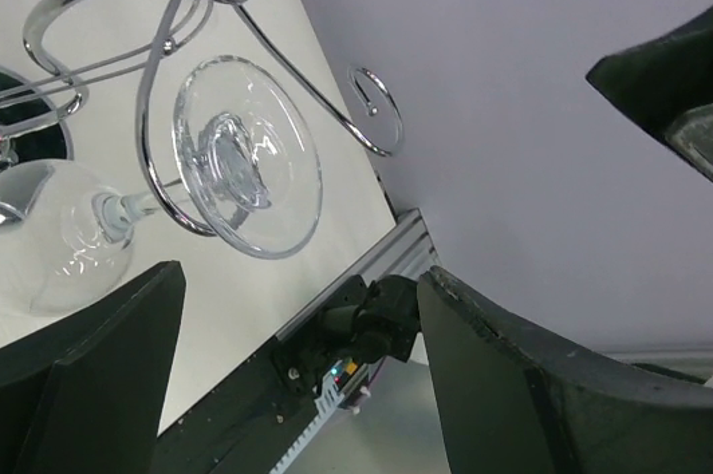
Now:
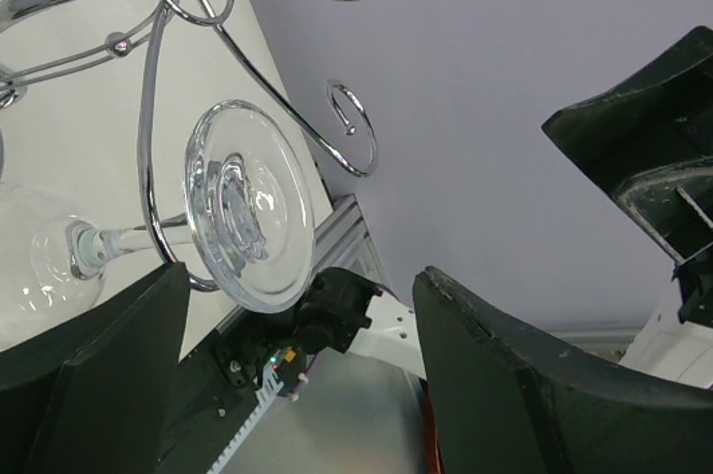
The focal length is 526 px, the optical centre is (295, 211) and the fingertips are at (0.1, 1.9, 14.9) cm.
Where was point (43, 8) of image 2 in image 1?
out of view
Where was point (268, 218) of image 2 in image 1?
[269, 169]
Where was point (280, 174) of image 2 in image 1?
[281, 128]
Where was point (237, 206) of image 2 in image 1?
[234, 160]
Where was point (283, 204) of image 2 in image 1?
[285, 156]
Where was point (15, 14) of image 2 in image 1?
[64, 1]
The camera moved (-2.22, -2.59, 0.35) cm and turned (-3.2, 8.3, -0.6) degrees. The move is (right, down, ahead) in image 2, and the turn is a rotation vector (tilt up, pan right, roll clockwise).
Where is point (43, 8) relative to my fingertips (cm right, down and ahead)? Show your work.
Same point in image 1: out of view, so can't triangulate
Estimated depth ≈ 19.3 cm
Right of the camera = (x - centre x) · depth / focal length = (43 - 295) · 19.3 / 526 = -9.2 cm
Down from the camera = (y - centre y) · depth / focal length = (8 - 211) · 19.3 / 526 = -7.4 cm
Offset = (right, down, depth) - fingertips = (-9.2, -7.4, 19.3) - (0.1, 1.9, 14.9) = (-9.3, -9.3, 4.4) cm
Between the fingers? no
